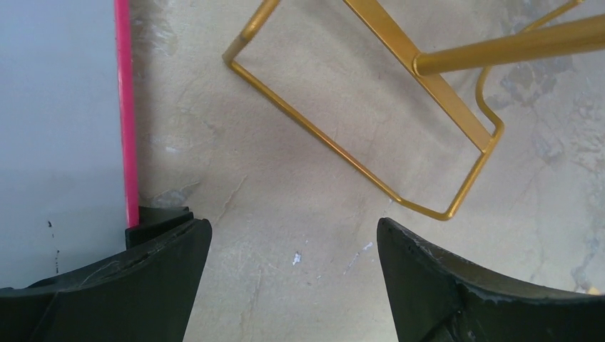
- depth to pixel 342,21: 18 centimeters
- range pixel 162,203 to pixel 439,272: 14 centimeters
- pixel 379,33 to pixel 109,263 straight line: 14 centimeters
- which farther pixel 439,272 vs pixel 162,203: Pixel 162,203
- pixel 460,151 farther than pixel 109,263 by: 15 centimeters
